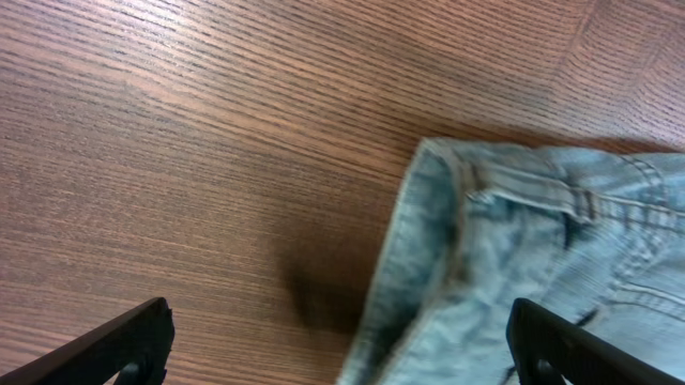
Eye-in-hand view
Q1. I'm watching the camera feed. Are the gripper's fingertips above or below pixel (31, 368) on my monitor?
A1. above

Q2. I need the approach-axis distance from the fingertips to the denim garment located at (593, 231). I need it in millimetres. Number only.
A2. 60

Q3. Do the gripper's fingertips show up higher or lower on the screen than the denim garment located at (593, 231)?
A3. lower

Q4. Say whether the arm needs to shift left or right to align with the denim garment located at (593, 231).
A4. right

